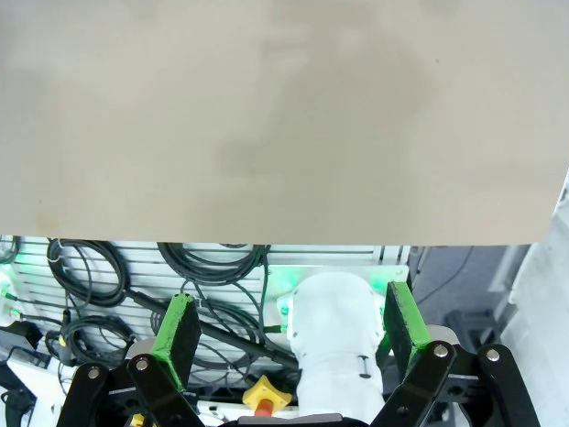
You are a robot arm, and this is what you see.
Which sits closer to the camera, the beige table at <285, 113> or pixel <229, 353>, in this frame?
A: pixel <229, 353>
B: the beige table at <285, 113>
B: the beige table at <285, 113>
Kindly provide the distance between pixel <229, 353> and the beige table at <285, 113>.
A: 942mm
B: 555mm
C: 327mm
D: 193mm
B: 555mm
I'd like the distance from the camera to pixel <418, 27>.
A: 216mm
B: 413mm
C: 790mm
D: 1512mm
A: 216mm
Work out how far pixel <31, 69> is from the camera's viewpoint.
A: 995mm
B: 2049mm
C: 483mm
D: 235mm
D: 235mm
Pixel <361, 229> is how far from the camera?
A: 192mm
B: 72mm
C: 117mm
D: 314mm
D: 314mm
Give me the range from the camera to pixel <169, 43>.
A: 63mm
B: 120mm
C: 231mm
C: 231mm
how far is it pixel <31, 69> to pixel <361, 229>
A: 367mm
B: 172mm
A: 367mm
